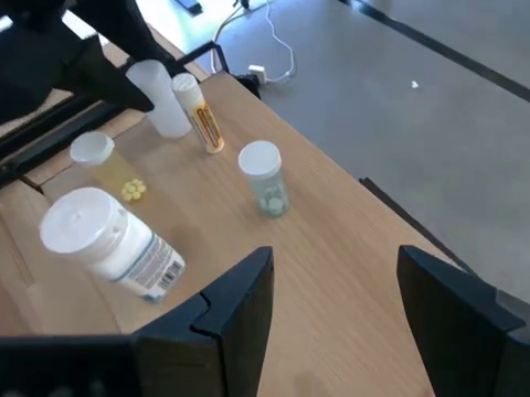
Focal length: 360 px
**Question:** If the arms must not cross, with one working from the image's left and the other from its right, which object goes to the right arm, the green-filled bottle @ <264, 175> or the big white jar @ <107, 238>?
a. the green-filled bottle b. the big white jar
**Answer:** a. the green-filled bottle

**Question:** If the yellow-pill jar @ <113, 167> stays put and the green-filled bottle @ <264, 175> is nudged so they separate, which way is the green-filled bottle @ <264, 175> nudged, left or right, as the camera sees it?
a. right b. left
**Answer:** a. right

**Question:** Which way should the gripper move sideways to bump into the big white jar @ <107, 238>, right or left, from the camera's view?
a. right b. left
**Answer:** b. left

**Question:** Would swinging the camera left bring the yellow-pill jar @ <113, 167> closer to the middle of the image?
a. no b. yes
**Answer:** b. yes

